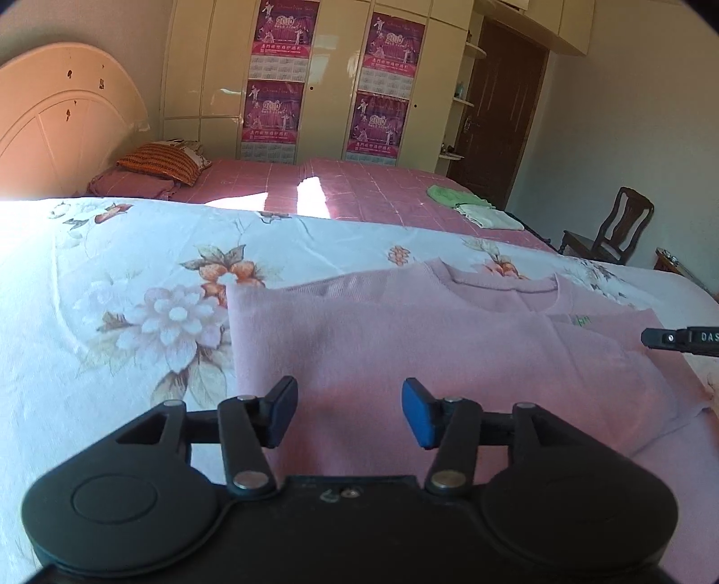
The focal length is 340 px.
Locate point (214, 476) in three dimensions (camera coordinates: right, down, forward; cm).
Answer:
(-6.5, 8.0, 13.4)

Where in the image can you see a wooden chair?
(616, 229)

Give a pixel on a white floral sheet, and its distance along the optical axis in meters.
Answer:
(113,279), 0.229 meters

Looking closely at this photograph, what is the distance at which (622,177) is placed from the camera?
6.288ft

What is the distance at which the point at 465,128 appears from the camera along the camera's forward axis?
272.7 cm

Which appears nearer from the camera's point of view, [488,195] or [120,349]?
[120,349]

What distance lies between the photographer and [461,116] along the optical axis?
2.642 meters

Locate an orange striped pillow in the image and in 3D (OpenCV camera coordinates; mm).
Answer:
(159,163), at (-864, -636, 1229)

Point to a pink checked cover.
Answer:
(360,184)

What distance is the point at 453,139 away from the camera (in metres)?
2.737

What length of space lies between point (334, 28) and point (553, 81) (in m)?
2.334

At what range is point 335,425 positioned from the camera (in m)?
0.170

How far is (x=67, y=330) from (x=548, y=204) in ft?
11.761

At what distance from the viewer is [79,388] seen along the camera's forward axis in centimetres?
14.7

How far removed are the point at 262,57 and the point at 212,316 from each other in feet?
7.544

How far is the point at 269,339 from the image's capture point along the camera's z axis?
0.210m

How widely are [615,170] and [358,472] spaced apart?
308.3cm

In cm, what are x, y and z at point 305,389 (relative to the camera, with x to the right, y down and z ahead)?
(-2.6, 4.8, 18.5)

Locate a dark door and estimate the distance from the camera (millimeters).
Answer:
(499,112), 2667 millimeters

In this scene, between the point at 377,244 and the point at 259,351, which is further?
the point at 377,244

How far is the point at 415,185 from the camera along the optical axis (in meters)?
1.621

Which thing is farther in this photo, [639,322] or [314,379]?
[639,322]
